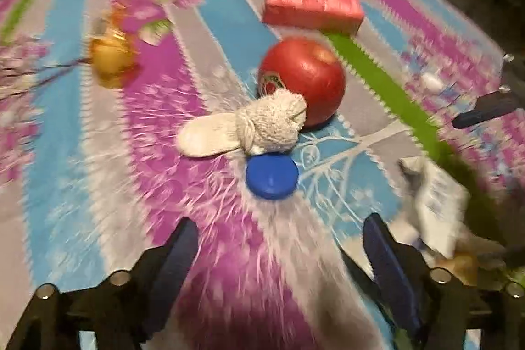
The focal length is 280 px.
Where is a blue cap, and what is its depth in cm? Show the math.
Position in the image: (272, 176)
Opposite edges: (245, 177), (298, 177)
Size in pixels = 298 − 245 = 53 px
Real size ≈ 3.9 cm
Depth = focal length × real size ÷ size in pixels = 280 × 3.9 ÷ 53 = 20.6 cm
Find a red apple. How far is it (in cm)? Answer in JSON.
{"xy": [304, 80], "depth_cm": 21.5}
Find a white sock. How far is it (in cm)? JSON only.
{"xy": [251, 128], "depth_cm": 20.6}
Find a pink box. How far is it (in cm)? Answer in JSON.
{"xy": [313, 3], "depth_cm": 32.4}
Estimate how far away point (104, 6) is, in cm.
31.1
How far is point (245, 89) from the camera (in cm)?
26.3
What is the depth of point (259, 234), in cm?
18.5
